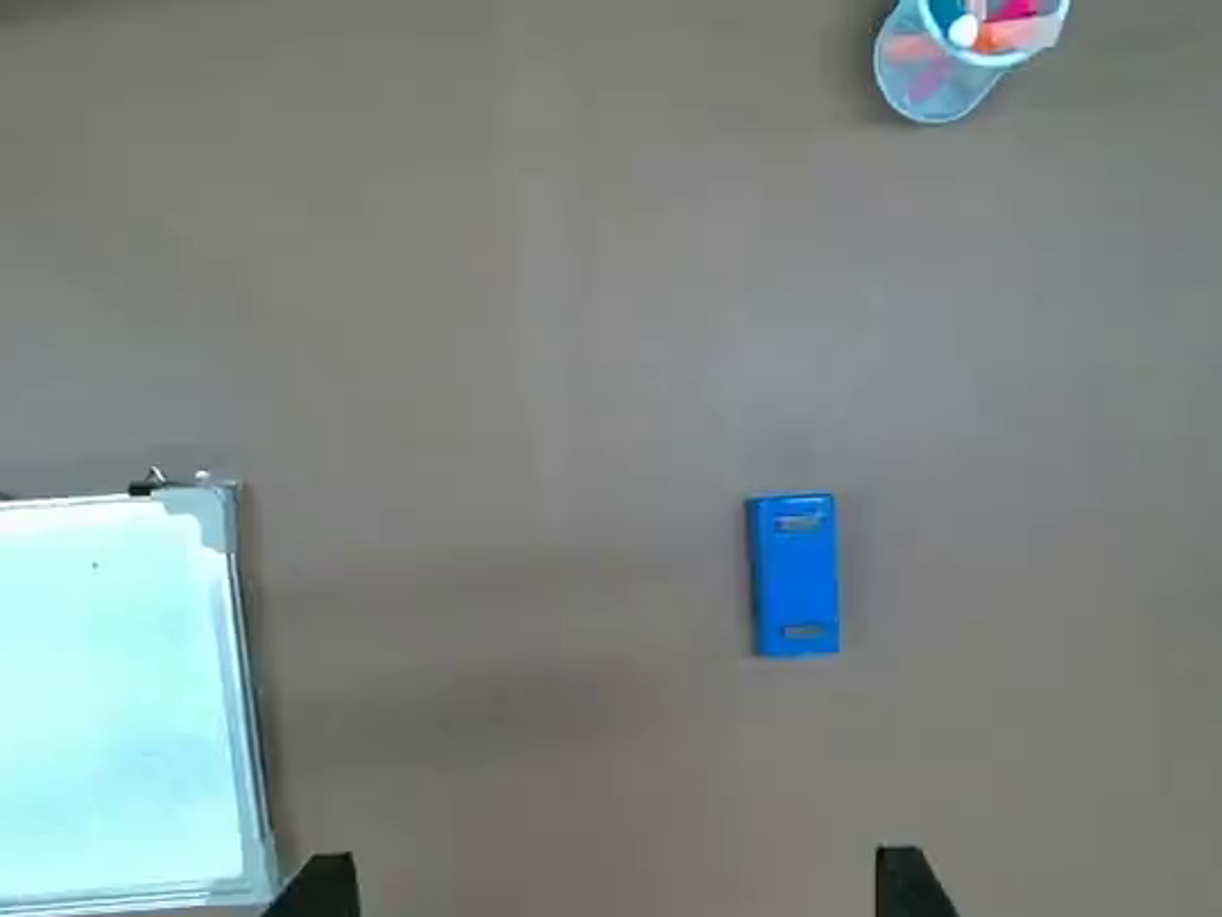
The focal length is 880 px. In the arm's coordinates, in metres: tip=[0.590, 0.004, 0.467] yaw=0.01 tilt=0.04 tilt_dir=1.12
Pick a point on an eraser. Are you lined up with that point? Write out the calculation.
Eraser: pixel (793, 571)
Spot straight below the gripper: (652, 571)
Gap right in the picture ≈ 0.093 m
Gap up in the picture ≈ 0.002 m
Picture right, in the arm's axes = (cos(yaw), sin(yaw)) = (cos(0.01), sin(0.01)) = (1.000, 0.010)
Picture up, in the arm's axes = (-sin(yaw), cos(yaw)) = (-0.010, 1.000)
Move = gap right × picture right + gap up × picture up = 0.093 × (1.000, 0.010) + 0.002 × (-0.010, 1.000) = (0.093, 0.003) m
Goal = tip + move = (0.590, 0.004) + (0.093, 0.003) = (0.683, 0.007) m
Length of the move = √(0.093² + 0.003²) = 0.093 m
Lined up (within 0.02 m)? 0.093 ≥ 0.02, so no
